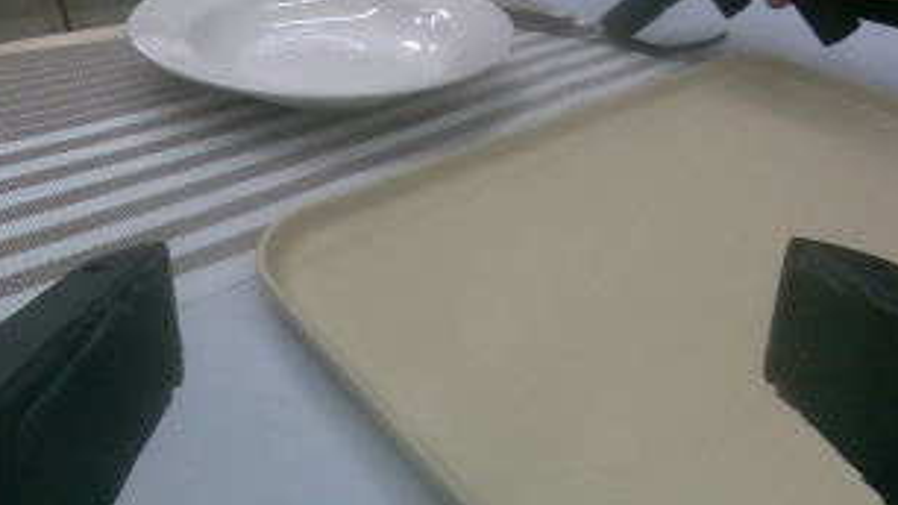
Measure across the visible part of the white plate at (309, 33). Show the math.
Physical span ≈ 20.5 cm
Edges: (130, 35), (512, 35)
Span in the image = 512 - 130 = 382 px
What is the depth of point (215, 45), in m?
0.37
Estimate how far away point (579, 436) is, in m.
0.18
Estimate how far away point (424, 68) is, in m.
0.38
